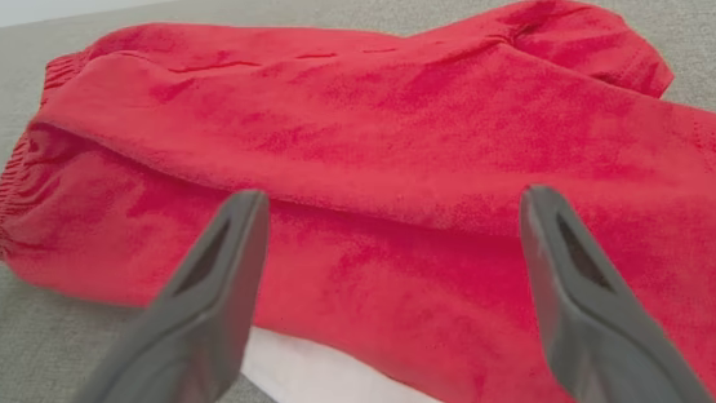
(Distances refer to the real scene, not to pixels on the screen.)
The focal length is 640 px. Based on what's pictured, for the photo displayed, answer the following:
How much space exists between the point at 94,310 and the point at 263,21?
236mm

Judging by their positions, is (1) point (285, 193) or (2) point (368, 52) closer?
(1) point (285, 193)

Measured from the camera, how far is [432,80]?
24.3cm

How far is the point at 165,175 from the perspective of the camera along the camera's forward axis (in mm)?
268

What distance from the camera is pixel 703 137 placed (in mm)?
216

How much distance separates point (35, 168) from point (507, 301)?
0.212 m

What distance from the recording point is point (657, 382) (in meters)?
0.069

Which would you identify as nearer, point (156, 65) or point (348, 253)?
point (348, 253)

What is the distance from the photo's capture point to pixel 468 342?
19.9 cm

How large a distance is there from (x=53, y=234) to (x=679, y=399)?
0.871 feet

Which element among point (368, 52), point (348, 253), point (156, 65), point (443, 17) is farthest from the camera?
point (443, 17)

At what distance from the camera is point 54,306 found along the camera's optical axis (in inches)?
10.83

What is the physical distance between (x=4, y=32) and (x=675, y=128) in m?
0.552

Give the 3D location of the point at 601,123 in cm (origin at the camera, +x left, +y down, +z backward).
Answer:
(-8.9, -2.9, -22.2)

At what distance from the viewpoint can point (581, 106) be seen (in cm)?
22.5

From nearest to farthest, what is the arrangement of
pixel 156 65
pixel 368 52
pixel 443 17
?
pixel 368 52 → pixel 156 65 → pixel 443 17

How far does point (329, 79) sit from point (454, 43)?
53 millimetres

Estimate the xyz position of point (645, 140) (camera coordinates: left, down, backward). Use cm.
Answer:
(-10.4, -2.2, -21.8)

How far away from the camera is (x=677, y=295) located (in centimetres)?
18.6

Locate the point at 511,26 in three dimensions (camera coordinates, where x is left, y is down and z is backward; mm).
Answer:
(-63, -72, -250)

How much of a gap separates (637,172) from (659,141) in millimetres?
18

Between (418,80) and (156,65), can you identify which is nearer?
(418,80)

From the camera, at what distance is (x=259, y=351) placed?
230 mm
